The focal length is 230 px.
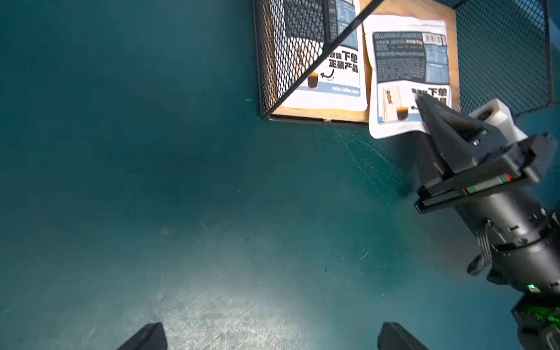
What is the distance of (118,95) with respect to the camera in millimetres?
159

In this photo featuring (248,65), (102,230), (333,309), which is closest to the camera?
(102,230)

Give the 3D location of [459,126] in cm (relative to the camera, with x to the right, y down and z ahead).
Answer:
(17.0, -4.2, 22.4)

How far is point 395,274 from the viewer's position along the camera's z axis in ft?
0.859

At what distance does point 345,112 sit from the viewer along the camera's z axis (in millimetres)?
225

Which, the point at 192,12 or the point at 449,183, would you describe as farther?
the point at 449,183

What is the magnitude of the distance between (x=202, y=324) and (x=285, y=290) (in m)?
0.074

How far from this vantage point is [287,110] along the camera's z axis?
0.662ft

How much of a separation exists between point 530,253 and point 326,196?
0.573ft

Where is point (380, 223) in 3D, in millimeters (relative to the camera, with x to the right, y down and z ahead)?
(113, 52, 256)

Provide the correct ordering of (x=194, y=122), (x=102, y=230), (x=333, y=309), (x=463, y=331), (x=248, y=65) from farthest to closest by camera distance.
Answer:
1. (x=463, y=331)
2. (x=333, y=309)
3. (x=248, y=65)
4. (x=194, y=122)
5. (x=102, y=230)

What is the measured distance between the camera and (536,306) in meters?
0.202

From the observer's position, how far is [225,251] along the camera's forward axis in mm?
182

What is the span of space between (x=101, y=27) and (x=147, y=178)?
0.100 metres

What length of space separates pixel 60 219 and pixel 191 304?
10.2cm

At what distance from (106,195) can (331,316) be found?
0.218m

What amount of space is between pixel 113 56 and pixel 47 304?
0.518 feet

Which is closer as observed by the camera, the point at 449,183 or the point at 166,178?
the point at 166,178

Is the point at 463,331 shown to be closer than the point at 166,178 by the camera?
No

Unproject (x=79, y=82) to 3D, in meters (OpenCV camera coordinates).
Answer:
(-0.133, -0.057, 0.150)

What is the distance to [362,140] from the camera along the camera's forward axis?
9.92 inches

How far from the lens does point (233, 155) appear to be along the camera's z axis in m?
0.190

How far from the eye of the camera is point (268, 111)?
192 mm
